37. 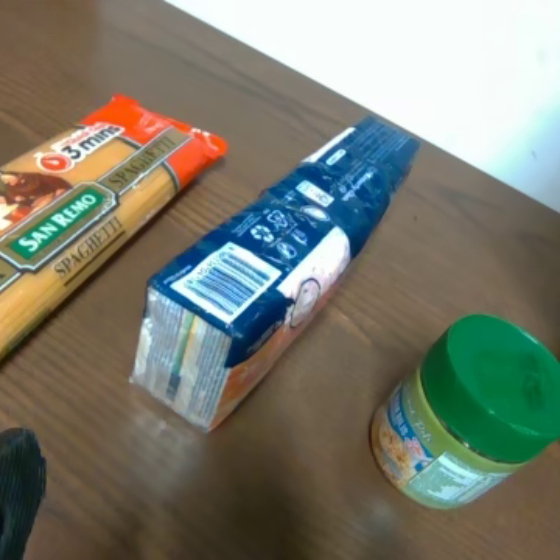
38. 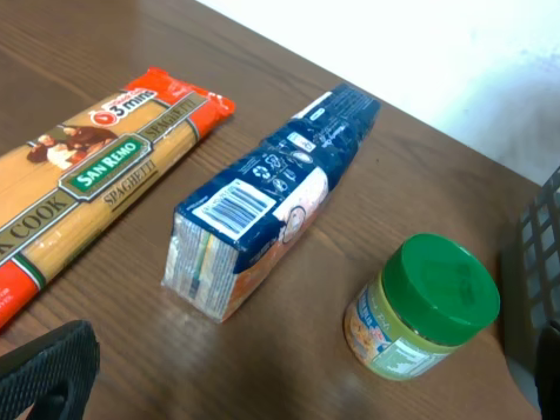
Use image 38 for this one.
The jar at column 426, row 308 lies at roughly 21 cm from the camera.
